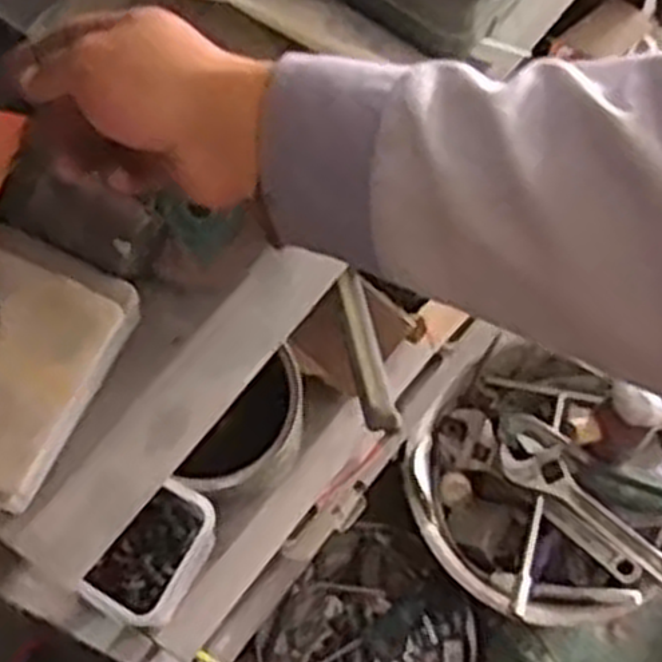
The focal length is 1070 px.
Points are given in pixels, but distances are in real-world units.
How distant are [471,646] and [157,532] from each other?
0.61m

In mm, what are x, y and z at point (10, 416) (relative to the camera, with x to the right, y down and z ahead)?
(-153, 41, 502)

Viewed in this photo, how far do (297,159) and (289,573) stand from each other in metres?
0.89

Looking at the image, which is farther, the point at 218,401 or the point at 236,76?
the point at 218,401

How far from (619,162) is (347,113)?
0.11 m

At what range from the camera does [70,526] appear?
57.3 cm

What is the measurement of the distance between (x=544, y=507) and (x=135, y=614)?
0.63 m

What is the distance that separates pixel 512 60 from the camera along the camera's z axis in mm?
653

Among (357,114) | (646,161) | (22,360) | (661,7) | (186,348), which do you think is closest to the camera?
(646,161)

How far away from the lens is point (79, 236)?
1.849 feet

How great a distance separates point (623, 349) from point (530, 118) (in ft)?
0.29

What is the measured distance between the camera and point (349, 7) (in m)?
0.64

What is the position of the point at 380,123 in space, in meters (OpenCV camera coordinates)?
(0.019, -0.080, 0.410)

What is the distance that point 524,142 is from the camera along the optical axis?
1.248 ft

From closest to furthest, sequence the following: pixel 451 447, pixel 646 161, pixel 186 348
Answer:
1. pixel 646 161
2. pixel 186 348
3. pixel 451 447

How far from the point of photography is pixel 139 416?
23.03 inches

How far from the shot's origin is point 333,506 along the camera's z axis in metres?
1.23

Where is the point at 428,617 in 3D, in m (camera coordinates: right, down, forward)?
(0.118, 0.349, 1.331)

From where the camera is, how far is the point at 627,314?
365 mm

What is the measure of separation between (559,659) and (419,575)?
201mm

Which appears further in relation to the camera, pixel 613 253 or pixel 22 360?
pixel 22 360

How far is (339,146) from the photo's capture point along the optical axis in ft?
1.38

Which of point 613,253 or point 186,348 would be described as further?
point 186,348
